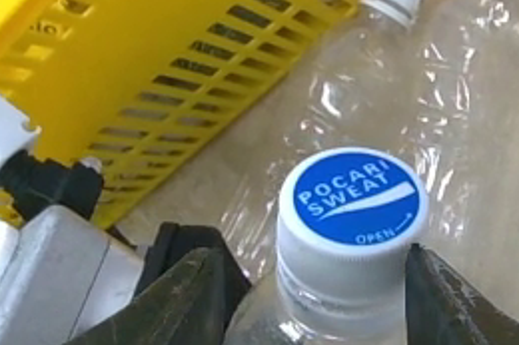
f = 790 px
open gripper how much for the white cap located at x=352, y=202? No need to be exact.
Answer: 3 centimeters.
